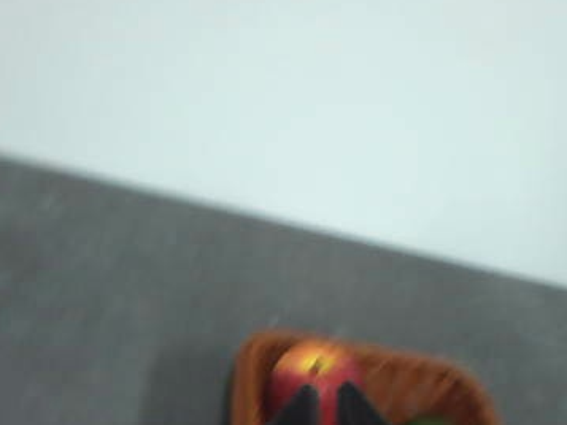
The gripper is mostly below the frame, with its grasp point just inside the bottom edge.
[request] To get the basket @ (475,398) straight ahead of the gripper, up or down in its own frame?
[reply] down
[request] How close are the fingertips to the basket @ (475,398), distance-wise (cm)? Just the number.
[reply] 45
